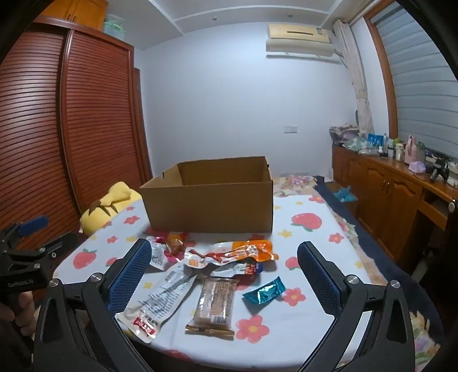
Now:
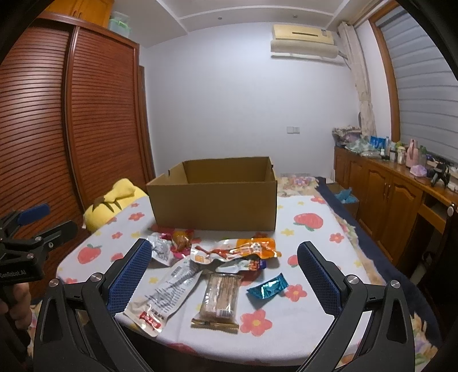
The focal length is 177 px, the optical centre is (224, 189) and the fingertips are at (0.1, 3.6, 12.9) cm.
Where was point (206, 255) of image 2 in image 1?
[201, 259]
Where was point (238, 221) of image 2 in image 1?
[234, 222]
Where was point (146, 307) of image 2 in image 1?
[140, 312]
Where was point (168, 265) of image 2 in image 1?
[162, 270]
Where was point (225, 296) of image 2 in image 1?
[220, 302]
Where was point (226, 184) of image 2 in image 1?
[220, 185]
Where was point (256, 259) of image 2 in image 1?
[253, 262]
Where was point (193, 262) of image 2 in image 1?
[187, 266]
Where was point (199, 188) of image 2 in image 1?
[194, 190]
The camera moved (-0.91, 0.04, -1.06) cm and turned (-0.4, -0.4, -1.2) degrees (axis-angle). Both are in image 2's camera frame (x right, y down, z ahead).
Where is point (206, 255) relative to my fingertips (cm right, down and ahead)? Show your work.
Match in image 1: (201, 259)
Lens distortion: small
Corrected for the turn = (201, 259) rotated by (0.4, 0.4, 1.2) degrees = (201, 257)
Parallax in x = 201 - 206 = -5 px, too small to triangulate
Depth by eye ≈ 30.0 cm
Right of the camera ≈ -3.2 cm
Down from the camera ≈ 11.9 cm
From the fingertips = (right, down, depth) - fingertips = (-3.2, 11.9, 30.0) - (0.1, 3.6, 12.9) = (-3.3, 8.3, 17.1) cm
If I closed now, would that point be between the fingertips? no
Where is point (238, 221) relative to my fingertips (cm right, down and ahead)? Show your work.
Match in image 1: (234, 222)
Lens distortion: small
Corrected for the turn = (234, 222) rotated by (0.4, 0.4, 1.2) degrees = (235, 221)
Parallax in x = 235 - 238 = -3 px, too small to triangulate
Depth by eye ≈ 39.1 cm
Right of the camera = (x - centre x) * depth / focal length = (238 - 224) * 39.1 / 177 = 3.1 cm
Down from the camera = (y - centre y) * depth / focal length = (221 - 189) * 39.1 / 177 = 7.1 cm
From the fingertips = (right, down, depth) - fingertips = (3.1, 7.1, 39.1) - (0.1, 3.6, 12.9) = (3.0, 3.5, 26.2) cm
If I closed now, would that point be between the fingertips? no
